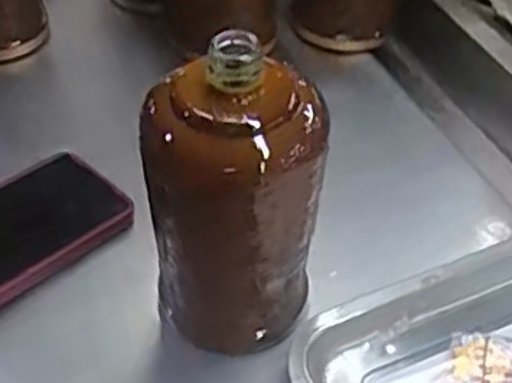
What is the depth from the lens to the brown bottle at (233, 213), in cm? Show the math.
Edges: (233, 29), (233, 355)
Physical span across the view ≈ 17.3 cm
Span in pixels = 355 − 29 = 326 px
Focal length ≈ 810 px
Depth = focal length × physical span / span in pixels = 810 × 17.3 / 326 = 43.0 cm
